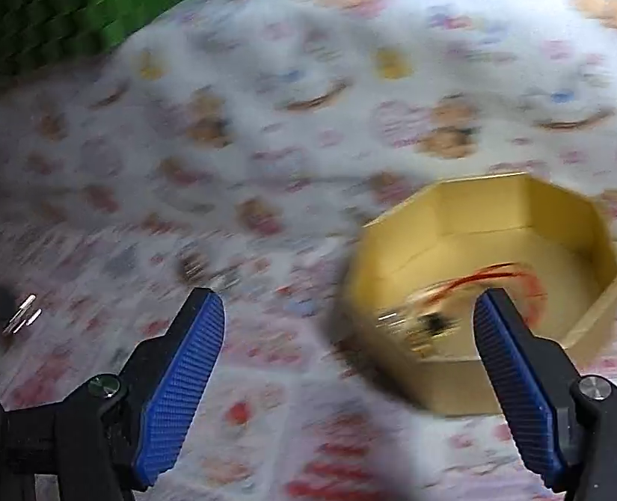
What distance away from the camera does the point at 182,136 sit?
0.260 metres

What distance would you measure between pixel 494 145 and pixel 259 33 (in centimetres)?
13.2

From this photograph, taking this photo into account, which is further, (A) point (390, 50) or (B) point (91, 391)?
(A) point (390, 50)

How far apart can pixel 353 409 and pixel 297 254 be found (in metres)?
0.109

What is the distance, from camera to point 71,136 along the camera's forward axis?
0.936ft

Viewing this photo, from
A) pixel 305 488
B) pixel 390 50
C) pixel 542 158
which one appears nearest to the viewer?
pixel 305 488

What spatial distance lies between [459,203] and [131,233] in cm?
22.9

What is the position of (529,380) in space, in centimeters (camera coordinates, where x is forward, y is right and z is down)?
(8.0, 4.2, 2.7)

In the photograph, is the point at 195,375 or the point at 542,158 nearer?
the point at 195,375

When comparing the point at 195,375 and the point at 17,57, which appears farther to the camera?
the point at 17,57

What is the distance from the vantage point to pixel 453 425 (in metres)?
0.176

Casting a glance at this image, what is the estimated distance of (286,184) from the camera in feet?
0.871

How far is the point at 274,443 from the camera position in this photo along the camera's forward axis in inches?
7.46

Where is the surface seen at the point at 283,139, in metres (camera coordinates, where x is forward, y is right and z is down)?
(0.245, -0.014, -0.060)

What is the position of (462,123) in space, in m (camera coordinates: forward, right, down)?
(0.214, 0.077, -0.062)

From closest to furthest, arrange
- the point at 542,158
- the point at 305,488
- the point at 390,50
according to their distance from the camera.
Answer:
the point at 305,488 → the point at 390,50 → the point at 542,158

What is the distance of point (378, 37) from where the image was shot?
0.191 meters

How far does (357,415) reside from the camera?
0.633ft

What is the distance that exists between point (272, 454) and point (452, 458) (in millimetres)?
75

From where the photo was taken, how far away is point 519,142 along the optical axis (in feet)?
0.694

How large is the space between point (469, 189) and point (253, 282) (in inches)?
5.24

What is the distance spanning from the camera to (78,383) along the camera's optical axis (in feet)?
0.752

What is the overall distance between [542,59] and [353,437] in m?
0.184
